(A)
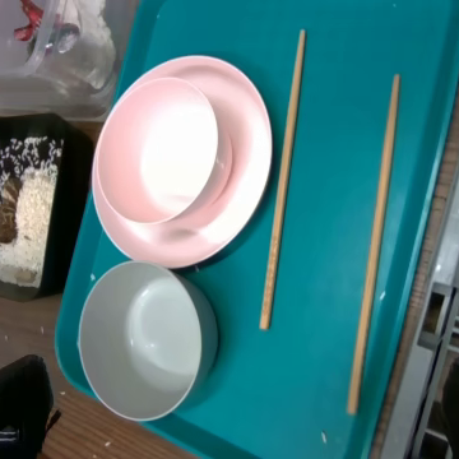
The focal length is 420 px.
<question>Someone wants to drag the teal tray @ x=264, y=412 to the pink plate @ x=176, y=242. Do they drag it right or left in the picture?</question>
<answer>Left.</answer>
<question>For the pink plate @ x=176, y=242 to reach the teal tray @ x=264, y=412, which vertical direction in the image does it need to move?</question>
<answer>Down.</answer>
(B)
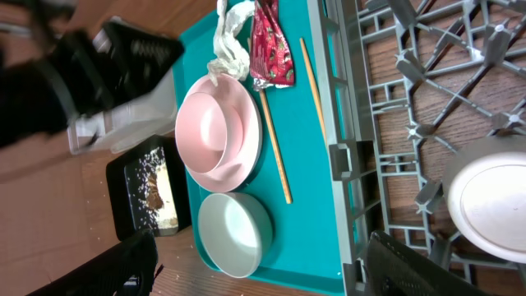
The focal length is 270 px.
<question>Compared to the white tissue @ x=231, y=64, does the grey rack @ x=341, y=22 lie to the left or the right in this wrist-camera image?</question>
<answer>Right.</answer>
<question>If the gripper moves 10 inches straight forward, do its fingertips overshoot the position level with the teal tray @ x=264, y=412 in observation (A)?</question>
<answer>Yes.</answer>
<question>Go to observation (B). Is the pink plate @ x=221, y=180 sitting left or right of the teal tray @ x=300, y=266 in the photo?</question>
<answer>Left.</answer>
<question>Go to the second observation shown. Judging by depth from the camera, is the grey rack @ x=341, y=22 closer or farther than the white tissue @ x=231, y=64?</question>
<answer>Closer.</answer>
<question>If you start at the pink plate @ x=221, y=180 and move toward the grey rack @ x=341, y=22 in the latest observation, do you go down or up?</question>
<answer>Up.</answer>
